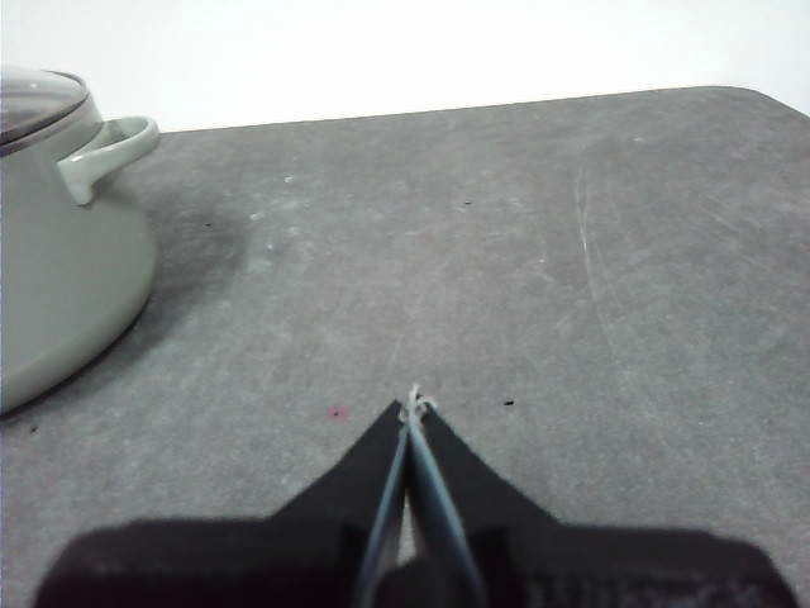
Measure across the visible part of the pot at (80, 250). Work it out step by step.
True span ≈ 17.1 cm
Opposite edges: (79, 79), (79, 367)
Span in pixels = 367 − 79 = 288 px
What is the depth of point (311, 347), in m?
0.34
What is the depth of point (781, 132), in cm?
57.5
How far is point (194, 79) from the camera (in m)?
0.70
